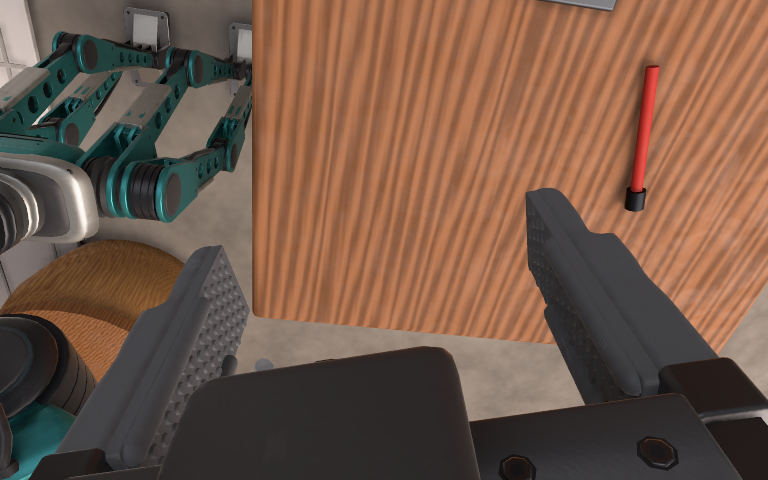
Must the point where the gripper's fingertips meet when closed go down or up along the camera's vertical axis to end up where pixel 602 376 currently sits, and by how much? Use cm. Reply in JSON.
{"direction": "down", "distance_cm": 2.4}

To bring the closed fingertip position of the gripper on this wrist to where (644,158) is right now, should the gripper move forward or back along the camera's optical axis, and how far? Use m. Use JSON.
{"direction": "forward", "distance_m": 0.544}

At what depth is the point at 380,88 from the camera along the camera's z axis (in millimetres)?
661

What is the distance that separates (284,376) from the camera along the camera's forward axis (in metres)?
0.055

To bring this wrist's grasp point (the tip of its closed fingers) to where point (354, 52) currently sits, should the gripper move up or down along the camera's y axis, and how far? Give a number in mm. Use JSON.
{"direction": "up", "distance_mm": 249}

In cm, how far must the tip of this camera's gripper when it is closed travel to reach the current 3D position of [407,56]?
54.1

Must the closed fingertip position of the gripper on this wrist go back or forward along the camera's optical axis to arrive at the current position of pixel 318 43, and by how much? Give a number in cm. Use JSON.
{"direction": "forward", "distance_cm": 47.1}

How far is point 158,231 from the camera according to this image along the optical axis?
5.550 ft

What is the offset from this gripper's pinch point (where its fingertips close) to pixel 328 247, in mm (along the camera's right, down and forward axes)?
(-89, 7, 635)

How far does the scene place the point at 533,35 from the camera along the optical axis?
629 mm

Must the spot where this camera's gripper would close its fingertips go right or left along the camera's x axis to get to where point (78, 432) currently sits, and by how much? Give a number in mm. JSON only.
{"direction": "left", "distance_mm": 59}

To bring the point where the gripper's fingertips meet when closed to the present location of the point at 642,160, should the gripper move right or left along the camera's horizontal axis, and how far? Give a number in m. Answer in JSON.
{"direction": "right", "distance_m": 0.375}

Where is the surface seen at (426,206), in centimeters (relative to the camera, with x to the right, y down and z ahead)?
(6.6, -5.2, 75.7)

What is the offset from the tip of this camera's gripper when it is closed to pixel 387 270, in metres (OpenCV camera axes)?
(0.008, 0.047, 0.662)

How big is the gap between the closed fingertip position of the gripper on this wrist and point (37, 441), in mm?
267

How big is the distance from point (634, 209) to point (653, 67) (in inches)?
8.13

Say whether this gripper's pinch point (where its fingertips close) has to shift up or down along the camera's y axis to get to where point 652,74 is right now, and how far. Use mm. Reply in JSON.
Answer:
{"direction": "up", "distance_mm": 223}

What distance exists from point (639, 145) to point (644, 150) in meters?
0.010

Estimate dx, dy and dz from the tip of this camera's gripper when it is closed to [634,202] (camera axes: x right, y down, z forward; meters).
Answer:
(0.378, -0.061, 0.574)
